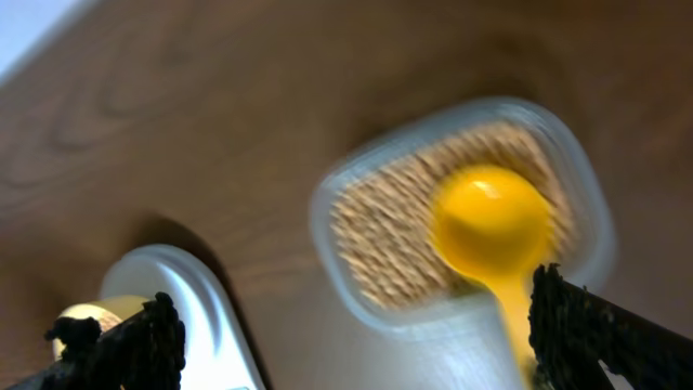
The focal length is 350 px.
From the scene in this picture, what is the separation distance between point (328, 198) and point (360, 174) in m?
0.026

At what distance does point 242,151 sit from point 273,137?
36 millimetres

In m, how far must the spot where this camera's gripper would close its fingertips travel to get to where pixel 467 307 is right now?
0.147

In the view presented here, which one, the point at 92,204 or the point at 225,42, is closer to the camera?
the point at 225,42

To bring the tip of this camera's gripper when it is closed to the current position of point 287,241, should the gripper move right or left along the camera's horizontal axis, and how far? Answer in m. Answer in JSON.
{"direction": "left", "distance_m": 0.051}

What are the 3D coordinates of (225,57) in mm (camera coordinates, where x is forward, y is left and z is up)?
(319, 107, 123)

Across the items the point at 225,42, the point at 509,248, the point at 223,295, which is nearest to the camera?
the point at 509,248

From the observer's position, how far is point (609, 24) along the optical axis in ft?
0.746

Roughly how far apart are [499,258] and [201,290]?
260 millimetres

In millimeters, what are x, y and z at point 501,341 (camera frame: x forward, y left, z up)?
(276, -125, -117)

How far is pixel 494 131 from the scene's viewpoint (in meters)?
0.208

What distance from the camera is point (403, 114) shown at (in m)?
0.276

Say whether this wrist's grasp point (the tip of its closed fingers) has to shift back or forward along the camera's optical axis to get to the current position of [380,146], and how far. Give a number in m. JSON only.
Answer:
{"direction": "forward", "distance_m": 0.123}

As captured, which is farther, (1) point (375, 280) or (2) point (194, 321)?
(2) point (194, 321)

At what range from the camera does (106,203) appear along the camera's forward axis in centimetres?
39.0

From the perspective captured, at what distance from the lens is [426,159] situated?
230 millimetres

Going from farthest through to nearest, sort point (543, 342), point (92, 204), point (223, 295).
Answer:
point (92, 204), point (223, 295), point (543, 342)

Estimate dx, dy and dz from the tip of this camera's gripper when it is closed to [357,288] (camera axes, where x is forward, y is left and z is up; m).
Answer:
(0.142, -0.010, -0.029)

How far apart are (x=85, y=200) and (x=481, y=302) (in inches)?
16.90

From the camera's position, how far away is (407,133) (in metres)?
0.211

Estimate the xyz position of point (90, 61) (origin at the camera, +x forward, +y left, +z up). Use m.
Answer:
(0.370, 0.269, 0.140)

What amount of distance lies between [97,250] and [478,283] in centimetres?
41.4

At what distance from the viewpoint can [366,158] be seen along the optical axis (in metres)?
0.222

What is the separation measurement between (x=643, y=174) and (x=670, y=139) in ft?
0.086

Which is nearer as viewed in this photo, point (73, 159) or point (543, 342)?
point (543, 342)

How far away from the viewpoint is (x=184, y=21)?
1.074 feet

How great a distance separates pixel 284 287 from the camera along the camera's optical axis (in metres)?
0.332
